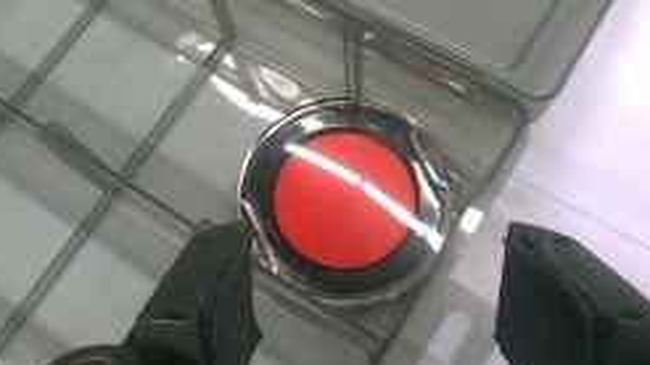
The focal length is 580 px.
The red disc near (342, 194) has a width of 1.6 inches.
